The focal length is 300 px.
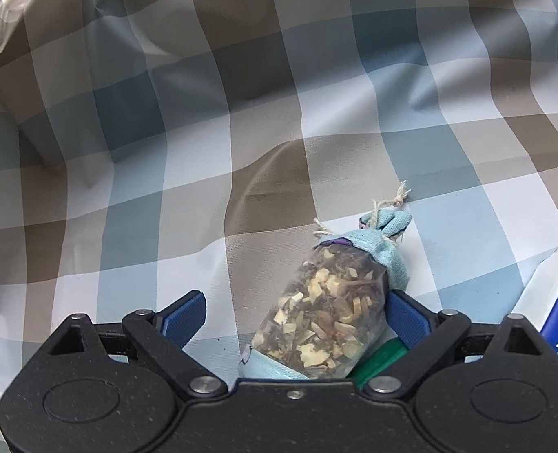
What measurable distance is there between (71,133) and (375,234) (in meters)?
0.28

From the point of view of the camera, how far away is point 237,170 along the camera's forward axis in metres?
0.23

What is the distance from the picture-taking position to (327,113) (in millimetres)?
220

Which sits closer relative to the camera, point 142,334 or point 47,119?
point 142,334

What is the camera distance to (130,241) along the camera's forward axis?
228mm

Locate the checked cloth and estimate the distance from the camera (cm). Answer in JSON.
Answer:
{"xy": [171, 162], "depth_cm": 25.2}

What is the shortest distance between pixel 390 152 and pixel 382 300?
126 mm

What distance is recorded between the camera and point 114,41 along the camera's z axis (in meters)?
0.20

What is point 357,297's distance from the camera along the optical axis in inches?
4.97

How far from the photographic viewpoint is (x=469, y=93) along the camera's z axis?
0.21 meters

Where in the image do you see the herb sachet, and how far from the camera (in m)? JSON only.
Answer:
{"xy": [331, 317], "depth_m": 0.124}

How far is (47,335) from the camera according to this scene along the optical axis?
0.668ft

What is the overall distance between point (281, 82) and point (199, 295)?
0.20 m

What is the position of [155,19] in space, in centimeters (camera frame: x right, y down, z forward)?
(-10.6, -17.1, 19.5)

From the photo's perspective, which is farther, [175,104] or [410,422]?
[175,104]

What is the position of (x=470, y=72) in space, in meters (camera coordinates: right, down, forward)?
(0.169, -0.139, 0.206)

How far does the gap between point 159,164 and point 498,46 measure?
339 millimetres

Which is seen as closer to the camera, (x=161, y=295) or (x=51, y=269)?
(x=161, y=295)

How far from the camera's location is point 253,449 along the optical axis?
0.140ft
